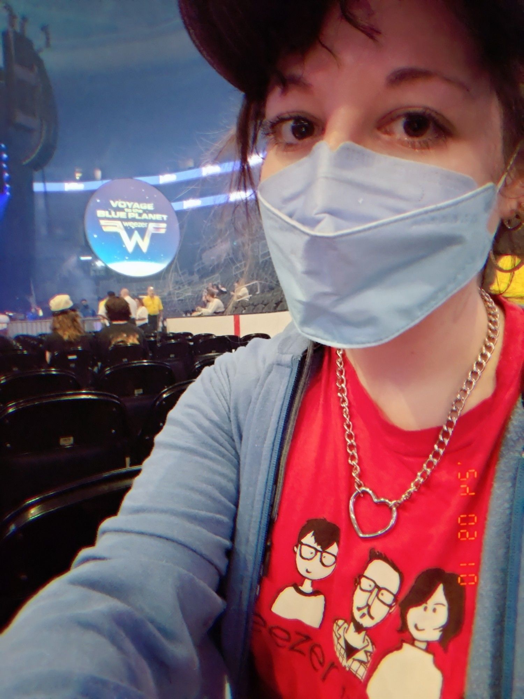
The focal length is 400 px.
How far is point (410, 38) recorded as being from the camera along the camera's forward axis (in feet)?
1.85

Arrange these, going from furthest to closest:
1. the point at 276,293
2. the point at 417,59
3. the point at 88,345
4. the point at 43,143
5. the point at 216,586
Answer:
the point at 43,143
the point at 276,293
the point at 88,345
the point at 216,586
the point at 417,59

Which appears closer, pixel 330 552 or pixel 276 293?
pixel 330 552

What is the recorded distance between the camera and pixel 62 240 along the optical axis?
14.1 m

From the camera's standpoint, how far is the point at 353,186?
0.62 metres

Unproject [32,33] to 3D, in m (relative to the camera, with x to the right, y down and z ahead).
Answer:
(-7.04, -9.71, 12.36)

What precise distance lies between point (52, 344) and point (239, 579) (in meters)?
4.81

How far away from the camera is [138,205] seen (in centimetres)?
1095

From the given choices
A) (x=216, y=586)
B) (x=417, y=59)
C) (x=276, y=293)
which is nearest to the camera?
(x=417, y=59)

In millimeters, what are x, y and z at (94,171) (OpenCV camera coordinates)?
(-5860, -6227, 14117)

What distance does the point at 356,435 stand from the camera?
69 cm

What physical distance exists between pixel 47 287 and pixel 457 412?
15.3 m

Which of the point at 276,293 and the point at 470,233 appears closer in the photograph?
the point at 470,233

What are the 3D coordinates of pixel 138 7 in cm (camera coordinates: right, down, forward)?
(-385, -1064, 1252)

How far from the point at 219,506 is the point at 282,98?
27.3 inches

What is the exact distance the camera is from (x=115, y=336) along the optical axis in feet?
15.0

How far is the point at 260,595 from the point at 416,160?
0.74 m

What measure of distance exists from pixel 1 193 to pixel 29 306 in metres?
3.66

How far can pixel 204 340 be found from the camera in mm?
5418

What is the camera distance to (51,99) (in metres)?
13.0

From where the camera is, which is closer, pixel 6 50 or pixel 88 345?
pixel 88 345

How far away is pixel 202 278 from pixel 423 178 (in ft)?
42.2

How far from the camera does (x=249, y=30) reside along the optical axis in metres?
0.64
